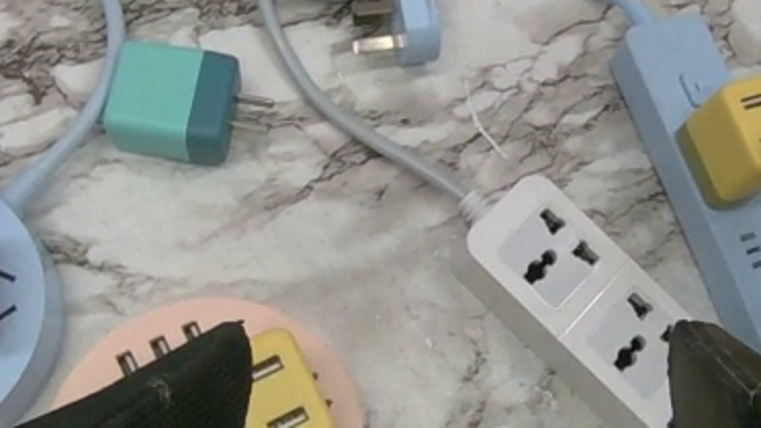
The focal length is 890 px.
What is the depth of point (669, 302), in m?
0.365
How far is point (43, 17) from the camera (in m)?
0.370
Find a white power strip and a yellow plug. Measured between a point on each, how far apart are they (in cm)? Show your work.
White power strip: at (551, 275), depth ≈ 35.6 cm
Yellow plug: at (739, 138), depth ≈ 35.1 cm
Gap in the image plane ≈ 9.2 cm
Depth gap = 35.6 − 35.1 = 0.5 cm
Total distance = √(gap in the image plane² + depth gap²) = √(9.2² + 0.5²) = 9.2 cm
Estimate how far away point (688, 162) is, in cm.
38.7
